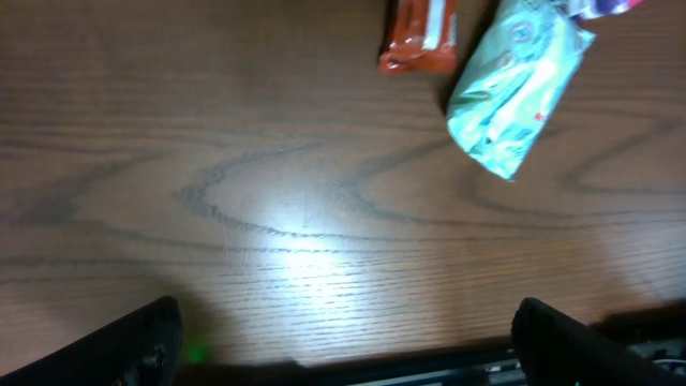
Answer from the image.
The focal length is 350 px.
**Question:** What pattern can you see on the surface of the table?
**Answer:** It has a wavy dark wood grain running across it.

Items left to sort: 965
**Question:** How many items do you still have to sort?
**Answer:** I still have 965 items to sort.

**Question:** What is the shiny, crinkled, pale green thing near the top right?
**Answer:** A plastic wrapper or packet

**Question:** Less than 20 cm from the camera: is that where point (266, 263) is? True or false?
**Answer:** false

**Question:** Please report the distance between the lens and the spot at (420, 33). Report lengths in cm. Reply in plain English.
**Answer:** I'd say 22.1 cm.

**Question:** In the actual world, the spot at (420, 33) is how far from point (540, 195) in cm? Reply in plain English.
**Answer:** Straight line: 17.3 cm.

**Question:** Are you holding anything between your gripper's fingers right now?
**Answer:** No, nothing.

